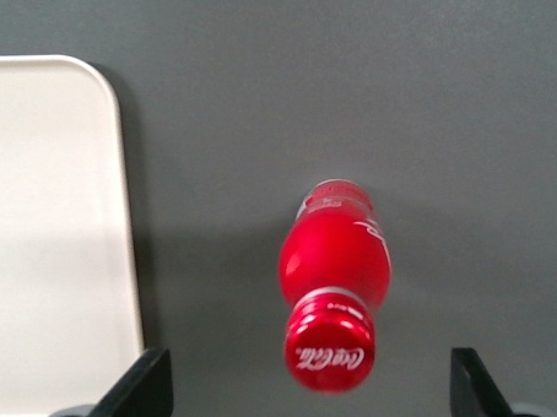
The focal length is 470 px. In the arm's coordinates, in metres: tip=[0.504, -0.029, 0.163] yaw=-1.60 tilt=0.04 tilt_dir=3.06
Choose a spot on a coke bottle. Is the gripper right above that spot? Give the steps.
Coke bottle: at (333, 282)
Going straight down, the gripper lands at: (306, 356)
Offset right in the image: about 0.008 m
Offset up in the image: about 0.019 m
Image right, in the arm's axes = (cos(yaw), sin(yaw)) = (cos(-1.60), sin(-1.60)) = (-0.029, -1.000)
Image up, in the arm's axes = (-sin(yaw), cos(yaw)) = (1.000, -0.029)
Move = offset right * image right + offset up * image up = 0.008 * (-0.029, -1.000) + 0.019 * (1.000, -0.029) = (0.019, -0.009) m
Target = tip + move = (0.504, -0.029) + (0.019, -0.009) = (0.523, -0.038) m
Length of the move = sqrt(0.019^2 + (-0.009)^2) = 0.021 m
Lined up (within 0.02 m)? 0.021 >= 0.02, so no
